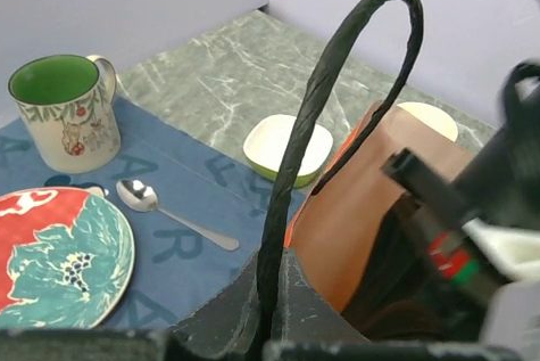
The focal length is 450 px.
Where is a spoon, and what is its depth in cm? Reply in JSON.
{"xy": [139, 196], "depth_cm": 53.5}
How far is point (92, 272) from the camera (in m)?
0.469
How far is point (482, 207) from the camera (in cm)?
14.0
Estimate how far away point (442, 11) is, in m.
0.685
